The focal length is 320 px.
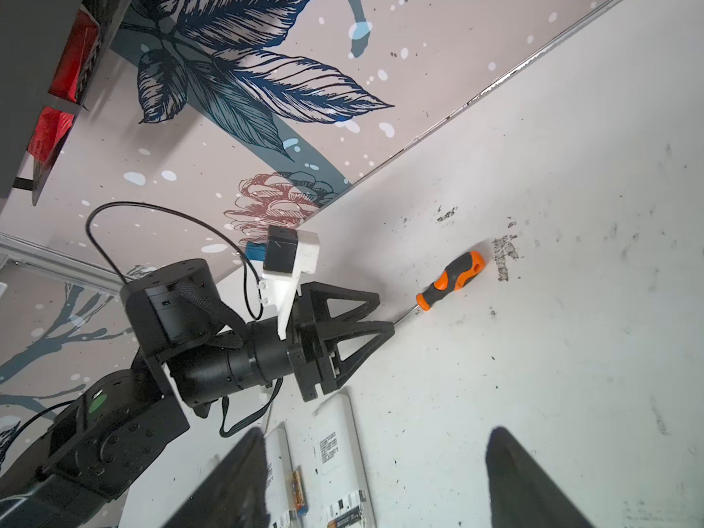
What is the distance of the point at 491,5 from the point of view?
0.364m

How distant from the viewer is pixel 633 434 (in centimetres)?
20.0

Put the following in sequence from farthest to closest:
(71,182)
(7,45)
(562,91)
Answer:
(71,182) > (562,91) > (7,45)

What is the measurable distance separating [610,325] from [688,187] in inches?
4.50

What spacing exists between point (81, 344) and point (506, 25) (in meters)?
0.992

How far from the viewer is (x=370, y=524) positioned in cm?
30.1

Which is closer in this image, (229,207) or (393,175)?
(393,175)

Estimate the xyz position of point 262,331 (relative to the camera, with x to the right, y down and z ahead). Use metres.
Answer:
(-0.085, 0.061, 0.323)

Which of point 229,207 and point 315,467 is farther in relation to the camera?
point 229,207

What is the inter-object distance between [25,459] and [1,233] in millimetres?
674

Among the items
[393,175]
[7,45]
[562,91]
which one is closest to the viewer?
[7,45]

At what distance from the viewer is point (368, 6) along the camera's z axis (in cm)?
37.8

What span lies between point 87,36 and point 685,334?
493mm

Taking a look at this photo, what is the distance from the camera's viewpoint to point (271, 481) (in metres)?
0.397

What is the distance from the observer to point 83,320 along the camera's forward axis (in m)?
0.800

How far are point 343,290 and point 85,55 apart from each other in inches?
11.74

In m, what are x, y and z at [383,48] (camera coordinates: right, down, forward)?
(0.043, -0.262, 0.413)

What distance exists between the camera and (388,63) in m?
0.426

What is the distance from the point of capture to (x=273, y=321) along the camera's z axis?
32.8 centimetres

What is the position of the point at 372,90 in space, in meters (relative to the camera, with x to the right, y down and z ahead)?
(0.031, -0.232, 0.457)

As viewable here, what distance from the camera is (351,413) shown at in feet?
1.209

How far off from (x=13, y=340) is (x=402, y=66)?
886 millimetres

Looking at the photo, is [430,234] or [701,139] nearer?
[701,139]
